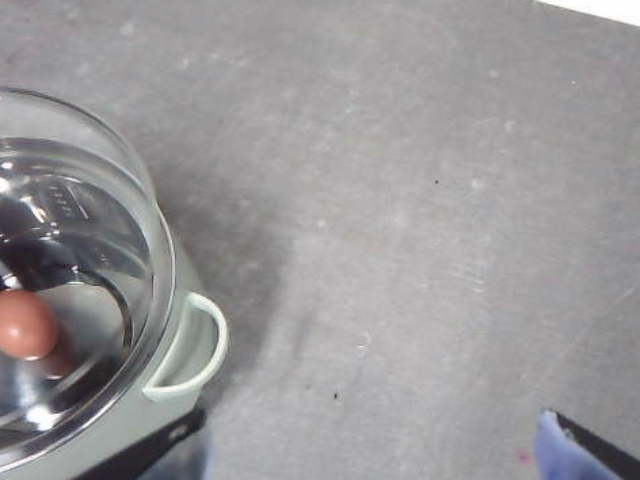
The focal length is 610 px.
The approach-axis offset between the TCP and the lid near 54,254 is 35.3 cm.
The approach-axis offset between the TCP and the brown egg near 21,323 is 26.7 cm.
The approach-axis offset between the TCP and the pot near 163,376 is 22.3 cm.
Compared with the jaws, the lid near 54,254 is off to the left.
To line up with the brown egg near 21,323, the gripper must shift left.
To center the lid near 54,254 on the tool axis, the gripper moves 25.4 cm left and 6.5 cm down.
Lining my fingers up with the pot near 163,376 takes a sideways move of 13.2 cm left.
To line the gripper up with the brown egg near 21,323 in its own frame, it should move 23.9 cm left and 8.8 cm down.
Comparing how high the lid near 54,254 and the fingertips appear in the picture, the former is higher.
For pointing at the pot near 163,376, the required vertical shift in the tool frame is down.
